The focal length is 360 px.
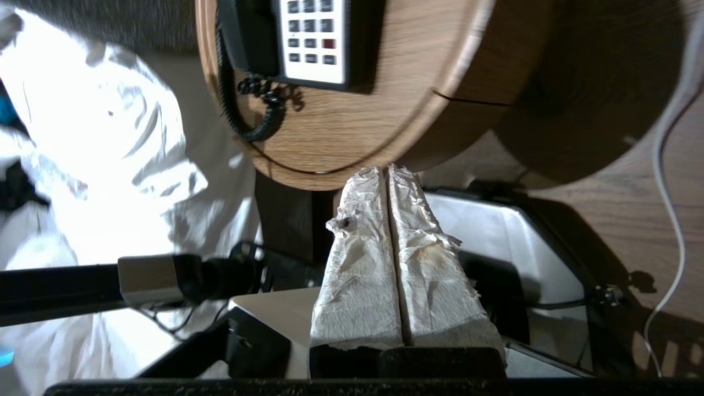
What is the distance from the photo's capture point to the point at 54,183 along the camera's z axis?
1.00 meters

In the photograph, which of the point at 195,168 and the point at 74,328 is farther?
the point at 74,328

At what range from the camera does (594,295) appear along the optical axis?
1.787 ft

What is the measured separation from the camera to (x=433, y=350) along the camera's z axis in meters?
0.07

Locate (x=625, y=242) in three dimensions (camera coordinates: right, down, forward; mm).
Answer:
(547, 88, 703)

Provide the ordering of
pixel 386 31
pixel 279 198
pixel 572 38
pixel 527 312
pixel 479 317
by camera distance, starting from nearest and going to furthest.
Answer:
pixel 479 317 → pixel 386 31 → pixel 527 312 → pixel 572 38 → pixel 279 198

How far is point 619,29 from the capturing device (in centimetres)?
64.6

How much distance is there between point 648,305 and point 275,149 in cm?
78.7

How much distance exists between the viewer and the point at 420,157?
1.051 feet

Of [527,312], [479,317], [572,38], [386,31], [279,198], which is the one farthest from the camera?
[279,198]

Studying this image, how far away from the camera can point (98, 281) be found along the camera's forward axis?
0.50 meters

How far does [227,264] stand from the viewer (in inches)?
26.83

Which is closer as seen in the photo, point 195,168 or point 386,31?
point 386,31

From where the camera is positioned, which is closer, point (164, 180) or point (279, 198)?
point (164, 180)

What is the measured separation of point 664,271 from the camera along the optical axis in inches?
26.40

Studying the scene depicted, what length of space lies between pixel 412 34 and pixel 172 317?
623 millimetres

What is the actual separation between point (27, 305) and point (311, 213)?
70.4 centimetres

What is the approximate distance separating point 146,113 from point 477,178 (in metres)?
0.75

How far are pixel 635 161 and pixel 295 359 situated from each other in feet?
2.37

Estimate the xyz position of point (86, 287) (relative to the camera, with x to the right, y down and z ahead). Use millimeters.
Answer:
(-373, 124, 485)

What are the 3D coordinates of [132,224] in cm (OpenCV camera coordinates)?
(-50.6, 5.9, 80.1)

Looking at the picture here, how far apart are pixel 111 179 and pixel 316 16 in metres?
0.64

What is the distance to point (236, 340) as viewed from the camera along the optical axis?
0.34 m
